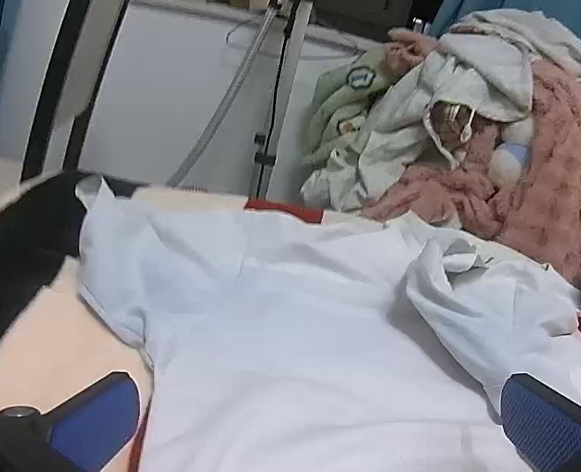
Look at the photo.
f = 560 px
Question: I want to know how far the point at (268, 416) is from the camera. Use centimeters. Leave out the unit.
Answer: 35.2

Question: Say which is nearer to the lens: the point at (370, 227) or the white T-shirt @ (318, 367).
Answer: white T-shirt @ (318, 367)

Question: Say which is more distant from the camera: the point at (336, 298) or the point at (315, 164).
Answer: point at (315, 164)

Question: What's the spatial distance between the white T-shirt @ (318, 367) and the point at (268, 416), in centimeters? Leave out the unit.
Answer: 7.4

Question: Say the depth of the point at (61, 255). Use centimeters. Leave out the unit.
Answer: 47.1

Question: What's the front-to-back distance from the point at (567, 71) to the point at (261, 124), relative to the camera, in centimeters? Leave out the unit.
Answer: 33.7

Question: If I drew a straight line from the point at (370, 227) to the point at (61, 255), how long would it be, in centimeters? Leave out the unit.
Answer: 35.8

